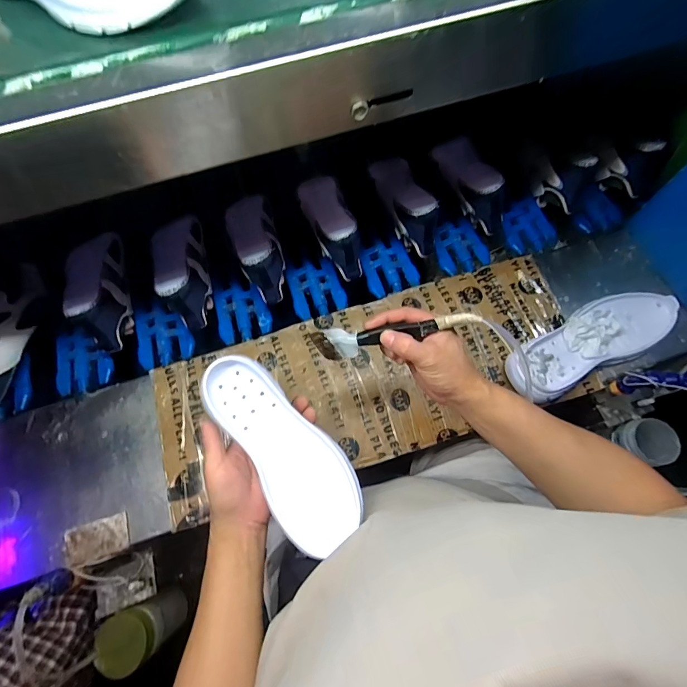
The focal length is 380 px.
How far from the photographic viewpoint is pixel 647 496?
1.140ft

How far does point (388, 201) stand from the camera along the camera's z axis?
2.289ft

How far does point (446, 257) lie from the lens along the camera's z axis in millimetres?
712

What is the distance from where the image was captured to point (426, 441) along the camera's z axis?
0.557m

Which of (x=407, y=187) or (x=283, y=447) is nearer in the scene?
(x=283, y=447)

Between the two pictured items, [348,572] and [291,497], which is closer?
[348,572]

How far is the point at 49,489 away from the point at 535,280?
2.717 ft

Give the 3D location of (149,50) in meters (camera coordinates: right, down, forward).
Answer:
(-0.153, -0.231, 0.298)

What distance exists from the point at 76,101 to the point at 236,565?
0.438m

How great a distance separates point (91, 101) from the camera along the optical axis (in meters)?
0.281

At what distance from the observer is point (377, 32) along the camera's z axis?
1.003 ft

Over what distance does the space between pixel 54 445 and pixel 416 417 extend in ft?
1.794

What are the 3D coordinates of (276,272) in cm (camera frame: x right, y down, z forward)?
(-11.2, -12.0, 63.5)

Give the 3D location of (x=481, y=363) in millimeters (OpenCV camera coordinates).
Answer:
(217, 32, 593)

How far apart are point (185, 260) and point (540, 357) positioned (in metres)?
0.577

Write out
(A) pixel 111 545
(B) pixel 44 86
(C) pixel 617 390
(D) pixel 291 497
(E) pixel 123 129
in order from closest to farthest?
(B) pixel 44 86, (D) pixel 291 497, (A) pixel 111 545, (C) pixel 617 390, (E) pixel 123 129

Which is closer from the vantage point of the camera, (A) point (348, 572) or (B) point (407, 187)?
(A) point (348, 572)

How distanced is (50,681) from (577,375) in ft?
3.067

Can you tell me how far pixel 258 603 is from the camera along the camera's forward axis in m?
0.394

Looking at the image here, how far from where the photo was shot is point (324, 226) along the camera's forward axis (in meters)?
0.628

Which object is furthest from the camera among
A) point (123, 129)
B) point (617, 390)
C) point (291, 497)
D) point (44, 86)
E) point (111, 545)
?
point (123, 129)

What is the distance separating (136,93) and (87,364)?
1.696 ft

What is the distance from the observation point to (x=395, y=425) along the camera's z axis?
22.28 inches
